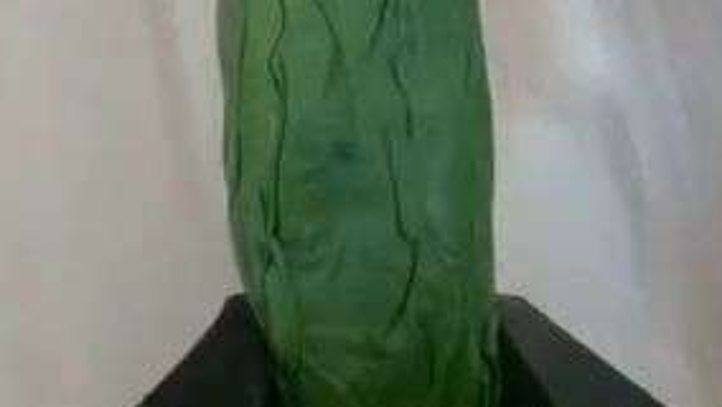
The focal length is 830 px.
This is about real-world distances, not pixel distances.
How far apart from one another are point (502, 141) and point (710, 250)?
0.144 feet

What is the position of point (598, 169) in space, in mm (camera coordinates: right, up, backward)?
(46, 7, -167)

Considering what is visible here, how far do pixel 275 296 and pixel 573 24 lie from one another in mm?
109

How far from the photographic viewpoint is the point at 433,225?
0.274 feet

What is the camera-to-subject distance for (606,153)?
16.7 cm

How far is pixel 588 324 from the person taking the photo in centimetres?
16.5

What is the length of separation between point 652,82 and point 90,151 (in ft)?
0.382

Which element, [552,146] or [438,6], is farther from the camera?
[552,146]

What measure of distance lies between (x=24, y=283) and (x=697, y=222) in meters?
0.139

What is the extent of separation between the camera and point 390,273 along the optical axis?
0.082 metres

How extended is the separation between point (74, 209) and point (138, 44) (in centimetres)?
3.9

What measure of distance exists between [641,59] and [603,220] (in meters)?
0.032

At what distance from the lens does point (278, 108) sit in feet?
0.277

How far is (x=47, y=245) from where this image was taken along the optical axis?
0.175 m

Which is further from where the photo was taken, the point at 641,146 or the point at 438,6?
the point at 641,146

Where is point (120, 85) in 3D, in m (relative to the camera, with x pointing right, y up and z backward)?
(-0.053, 0.026, -0.176)

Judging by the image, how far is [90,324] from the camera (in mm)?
173

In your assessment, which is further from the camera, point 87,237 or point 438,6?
point 87,237

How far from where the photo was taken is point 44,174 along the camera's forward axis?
176 millimetres

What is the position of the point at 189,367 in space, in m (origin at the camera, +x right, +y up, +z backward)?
(-0.017, -0.017, -0.082)

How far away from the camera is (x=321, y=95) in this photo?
0.084 m
